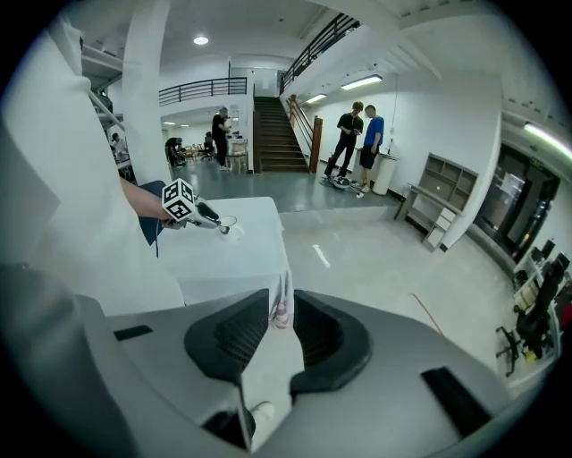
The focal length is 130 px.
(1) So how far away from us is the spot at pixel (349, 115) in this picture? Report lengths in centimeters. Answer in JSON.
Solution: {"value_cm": 216.3}
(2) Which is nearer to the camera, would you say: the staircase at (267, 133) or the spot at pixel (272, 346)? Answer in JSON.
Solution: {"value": "spot at pixel (272, 346)"}
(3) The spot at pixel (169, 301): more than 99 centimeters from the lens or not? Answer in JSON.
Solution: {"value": false}
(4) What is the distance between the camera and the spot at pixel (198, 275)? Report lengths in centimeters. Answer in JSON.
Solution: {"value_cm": 39.7}
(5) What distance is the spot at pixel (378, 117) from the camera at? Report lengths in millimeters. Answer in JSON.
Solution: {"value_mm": 1667}
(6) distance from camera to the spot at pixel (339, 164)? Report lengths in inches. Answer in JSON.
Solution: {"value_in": 150.2}
